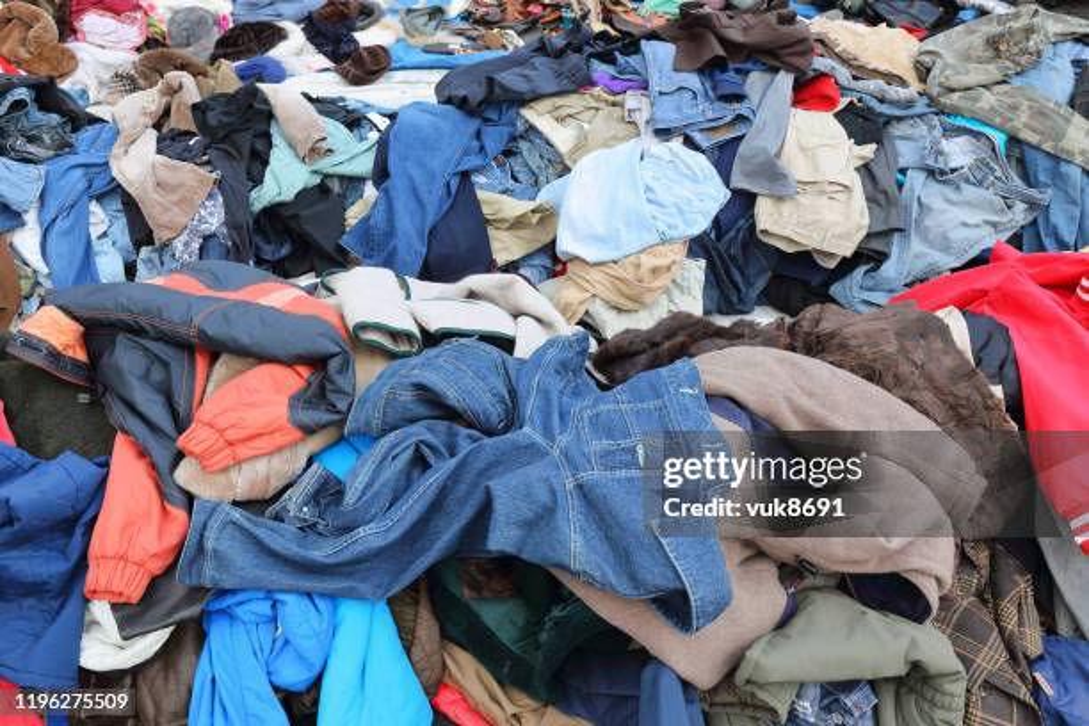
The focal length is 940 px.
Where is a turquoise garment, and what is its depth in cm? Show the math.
Location: (305, 173)
Edges: (250, 193), (378, 137)
Size in the image = √((378 − 250)² + (193 − 137)²) = 140 px
Physical size ≈ 31.2 cm
Distance = focal length × physical size / size in the image = 940 × 31.2 / 140 = 209.5 cm
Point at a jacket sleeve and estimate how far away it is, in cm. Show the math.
Location: (132, 529)
Edges: (123, 602), (139, 447)
Size in the image = √((139 − 123)² + (602 − 447)²) = 156 px
Physical size ≈ 19.8 cm
Distance = focal length × physical size / size in the image = 940 × 19.8 / 156 = 119.3 cm
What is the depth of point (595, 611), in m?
1.141
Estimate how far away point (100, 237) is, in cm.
204.8
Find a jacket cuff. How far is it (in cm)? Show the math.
Location: (116, 580)
Edges: (88, 579), (150, 582)
Size in the image = √((150 − 88)² + (582 − 579)²) = 62 px
Physical size ≈ 7.7 cm
Distance = focal length × physical size / size in the image = 940 × 7.7 / 62 = 116.7 cm
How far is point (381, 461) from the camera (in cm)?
123.0
